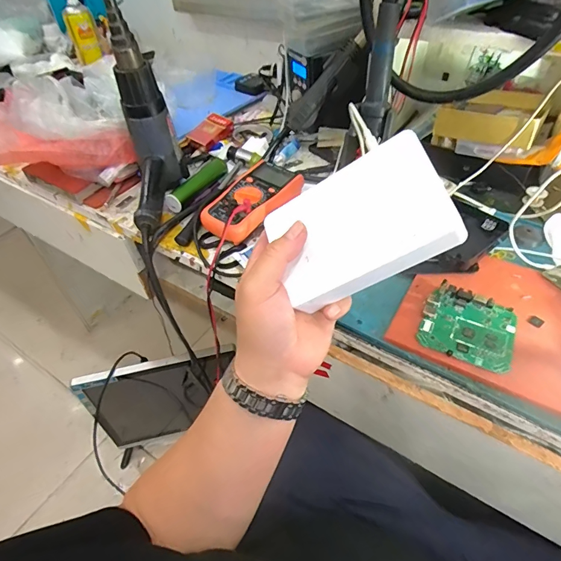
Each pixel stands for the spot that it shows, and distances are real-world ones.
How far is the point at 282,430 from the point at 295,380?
0.047 metres

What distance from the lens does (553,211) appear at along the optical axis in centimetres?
58.4

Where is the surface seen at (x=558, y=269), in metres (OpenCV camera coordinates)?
(0.372, -0.015, 0.531)

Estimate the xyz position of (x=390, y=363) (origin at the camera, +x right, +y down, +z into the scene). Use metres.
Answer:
(0.134, 0.101, 0.481)

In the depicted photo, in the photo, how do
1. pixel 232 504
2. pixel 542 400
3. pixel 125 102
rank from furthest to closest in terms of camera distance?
1. pixel 125 102
2. pixel 542 400
3. pixel 232 504

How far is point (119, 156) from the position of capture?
73.4 centimetres

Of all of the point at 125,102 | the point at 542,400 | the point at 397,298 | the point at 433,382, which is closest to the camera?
the point at 542,400

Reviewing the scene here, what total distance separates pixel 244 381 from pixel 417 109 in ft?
2.668

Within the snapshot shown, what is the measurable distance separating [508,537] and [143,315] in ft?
4.740

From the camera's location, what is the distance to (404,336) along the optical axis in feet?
1.549

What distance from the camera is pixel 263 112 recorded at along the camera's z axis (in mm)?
955

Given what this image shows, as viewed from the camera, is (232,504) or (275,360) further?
(232,504)

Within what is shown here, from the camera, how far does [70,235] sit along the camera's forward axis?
0.837 m

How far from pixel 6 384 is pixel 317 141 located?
1453mm

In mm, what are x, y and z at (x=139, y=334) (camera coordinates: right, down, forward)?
(-586, 226, 1645)

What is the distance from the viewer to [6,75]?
3.699 ft

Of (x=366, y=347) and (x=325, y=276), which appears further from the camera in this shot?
(x=366, y=347)

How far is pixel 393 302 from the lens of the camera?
511 millimetres

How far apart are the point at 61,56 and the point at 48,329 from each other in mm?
1055

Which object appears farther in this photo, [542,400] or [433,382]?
[433,382]

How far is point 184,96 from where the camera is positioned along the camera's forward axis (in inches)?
38.20

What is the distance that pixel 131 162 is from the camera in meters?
0.751

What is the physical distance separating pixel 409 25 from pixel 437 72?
0.267 meters
